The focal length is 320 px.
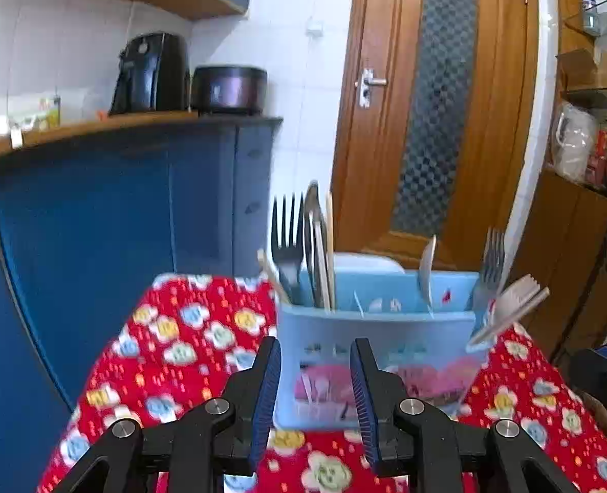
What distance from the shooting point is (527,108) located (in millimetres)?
1061

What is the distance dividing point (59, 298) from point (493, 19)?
1.761 m

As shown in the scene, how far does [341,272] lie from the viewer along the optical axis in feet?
0.841

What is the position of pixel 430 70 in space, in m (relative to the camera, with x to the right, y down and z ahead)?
(0.533, -0.766, 1.131)

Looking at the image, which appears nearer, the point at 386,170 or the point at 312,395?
the point at 312,395

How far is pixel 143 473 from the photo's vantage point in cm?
6.0

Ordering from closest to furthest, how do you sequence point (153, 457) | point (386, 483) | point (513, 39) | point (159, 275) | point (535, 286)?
point (153, 457), point (386, 483), point (535, 286), point (159, 275), point (513, 39)

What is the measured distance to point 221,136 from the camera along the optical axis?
943 millimetres

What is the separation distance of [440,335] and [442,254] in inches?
52.42

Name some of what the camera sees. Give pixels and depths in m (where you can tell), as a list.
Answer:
- metal fork (287, 242): 0.236 m
- red flowered tablecloth (181, 354): 0.330 m
- white plastic fork (514, 303): 0.227 m
- light blue utensil caddy (380, 353)
- wooden door (437, 109): 1.191 m

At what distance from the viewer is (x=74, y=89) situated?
76.0 centimetres

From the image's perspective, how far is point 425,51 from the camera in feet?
3.613

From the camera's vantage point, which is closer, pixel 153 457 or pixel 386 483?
pixel 153 457

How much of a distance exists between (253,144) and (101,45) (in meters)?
0.753

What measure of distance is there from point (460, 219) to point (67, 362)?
1.515 meters

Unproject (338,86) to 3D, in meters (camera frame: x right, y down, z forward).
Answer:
(0.147, -0.708, 1.266)

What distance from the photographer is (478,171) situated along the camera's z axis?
1235mm

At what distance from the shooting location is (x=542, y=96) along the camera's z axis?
3.321 ft
